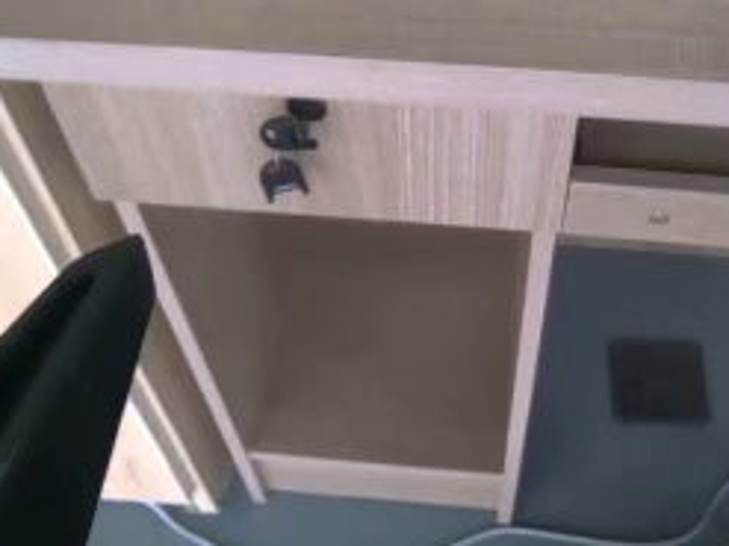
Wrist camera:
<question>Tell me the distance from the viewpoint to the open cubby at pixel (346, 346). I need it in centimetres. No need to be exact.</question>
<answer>About 108 cm</answer>
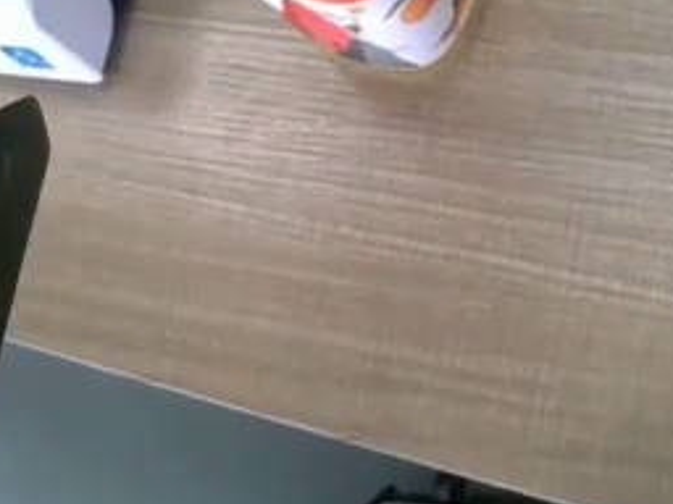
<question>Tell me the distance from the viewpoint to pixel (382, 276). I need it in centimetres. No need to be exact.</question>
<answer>About 29 cm</answer>
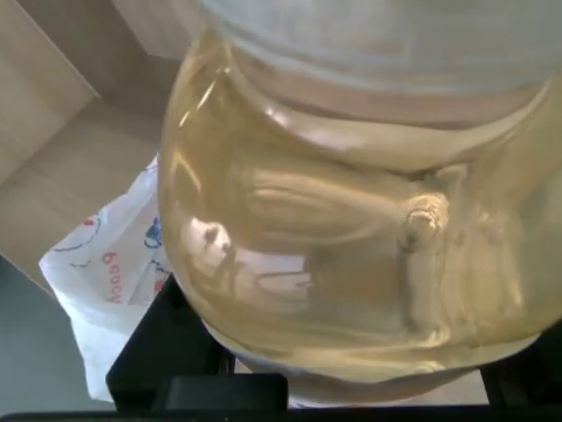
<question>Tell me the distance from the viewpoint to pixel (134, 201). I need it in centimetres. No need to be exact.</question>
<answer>About 48 cm</answer>
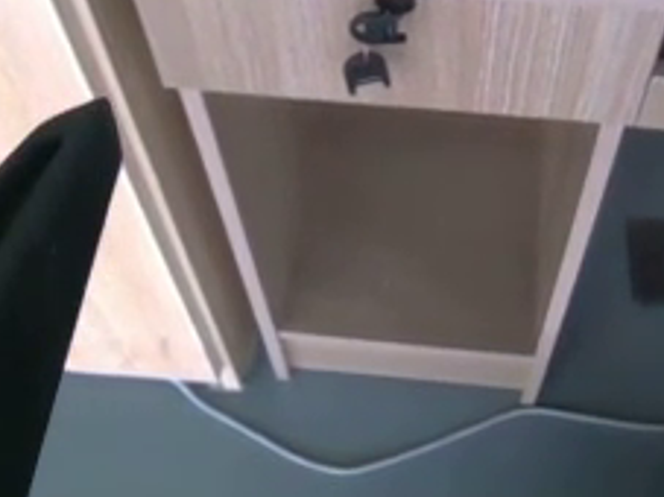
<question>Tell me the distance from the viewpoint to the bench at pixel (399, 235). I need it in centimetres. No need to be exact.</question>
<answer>About 106 cm</answer>
